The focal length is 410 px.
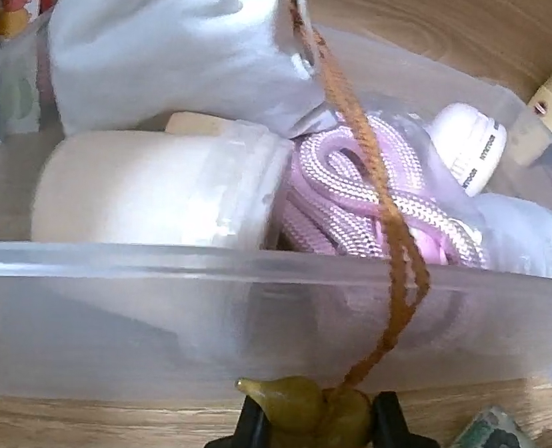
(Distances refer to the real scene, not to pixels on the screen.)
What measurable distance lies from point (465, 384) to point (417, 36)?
0.900 feet

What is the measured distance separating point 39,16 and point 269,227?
0.17 m

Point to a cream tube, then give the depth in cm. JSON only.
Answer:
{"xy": [551, 118], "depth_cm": 30.2}

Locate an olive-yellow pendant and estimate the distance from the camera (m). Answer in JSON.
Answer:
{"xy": [317, 407], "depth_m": 0.101}

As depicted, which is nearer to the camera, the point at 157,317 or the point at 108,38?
the point at 157,317

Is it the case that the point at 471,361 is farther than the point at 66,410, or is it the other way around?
the point at 471,361

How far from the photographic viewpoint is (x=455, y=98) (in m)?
0.23

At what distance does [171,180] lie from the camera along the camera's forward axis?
9.5 centimetres

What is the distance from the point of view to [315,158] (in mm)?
159

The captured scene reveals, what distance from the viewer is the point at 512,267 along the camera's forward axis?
11.9cm

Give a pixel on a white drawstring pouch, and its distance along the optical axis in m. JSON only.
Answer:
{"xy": [184, 38], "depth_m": 0.115}

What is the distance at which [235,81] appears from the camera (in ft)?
0.42

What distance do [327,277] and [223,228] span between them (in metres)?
0.03

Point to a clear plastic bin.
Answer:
(217,264)

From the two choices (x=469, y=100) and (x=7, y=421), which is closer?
(x=7, y=421)

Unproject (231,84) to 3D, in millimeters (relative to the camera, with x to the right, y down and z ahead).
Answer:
(-15, -46, 129)

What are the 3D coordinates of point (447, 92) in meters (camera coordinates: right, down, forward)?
(0.099, -0.083, 0.222)

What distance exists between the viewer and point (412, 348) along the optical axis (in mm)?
107

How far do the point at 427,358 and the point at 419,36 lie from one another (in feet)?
0.93

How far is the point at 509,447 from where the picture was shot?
0.390ft

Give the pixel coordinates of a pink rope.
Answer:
(357, 191)

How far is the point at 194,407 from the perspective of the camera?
11.8 cm
